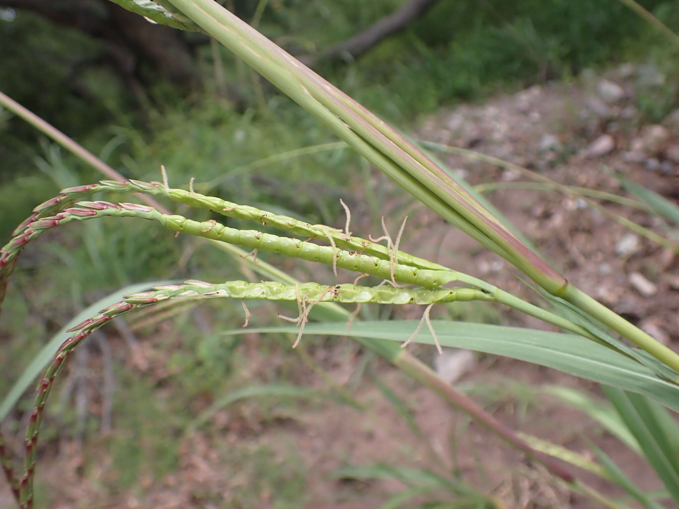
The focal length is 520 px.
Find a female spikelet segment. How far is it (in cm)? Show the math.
Location: (257, 242)
Opposite edges: (36, 222), (457, 279)
Apparent size = √((457 - 36)² + (279 - 222)²) = 425 px
Actual size ≈ 8.8 cm
Distance from the camera = focal length · actual size / apparent size = 520 · 8.8 / 425 = 10.8 cm
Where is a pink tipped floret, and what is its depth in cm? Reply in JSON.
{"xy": [99, 205], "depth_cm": 9.6}
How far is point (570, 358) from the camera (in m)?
0.136
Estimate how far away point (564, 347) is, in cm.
13.8
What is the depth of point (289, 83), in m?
0.095
